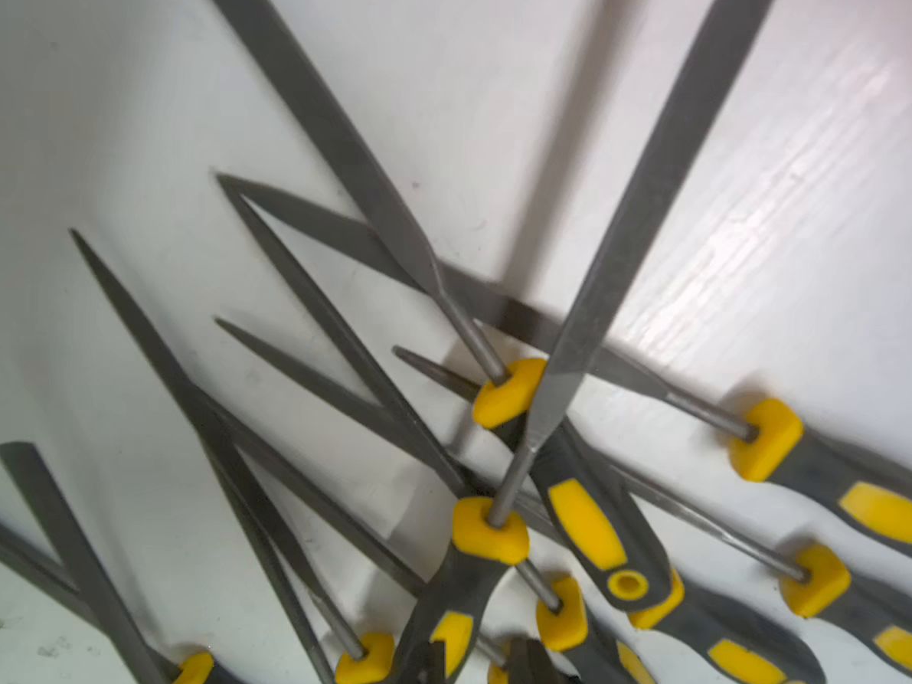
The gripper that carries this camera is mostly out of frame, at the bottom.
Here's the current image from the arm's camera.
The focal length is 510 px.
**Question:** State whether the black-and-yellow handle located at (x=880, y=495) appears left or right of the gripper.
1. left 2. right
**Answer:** 2

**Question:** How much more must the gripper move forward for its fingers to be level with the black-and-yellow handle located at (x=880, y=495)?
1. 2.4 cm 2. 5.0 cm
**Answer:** 1

